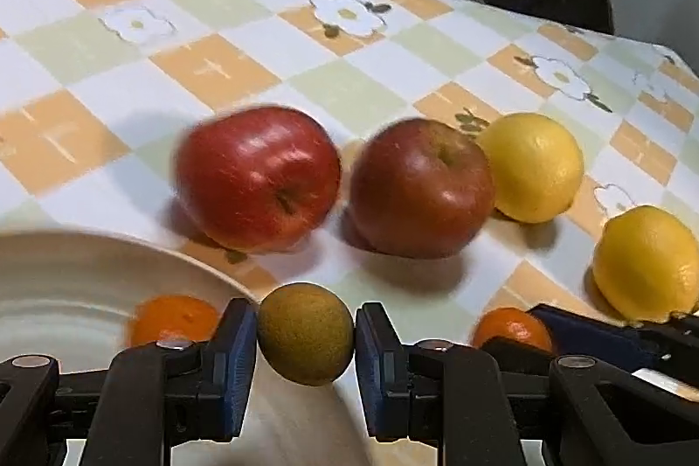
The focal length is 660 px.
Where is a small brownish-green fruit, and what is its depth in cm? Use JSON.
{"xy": [304, 334], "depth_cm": 14.4}
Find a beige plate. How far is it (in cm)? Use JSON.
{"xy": [36, 262], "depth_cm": 22.0}
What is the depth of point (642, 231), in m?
0.293
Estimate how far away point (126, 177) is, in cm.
29.0
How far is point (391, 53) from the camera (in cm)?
43.9
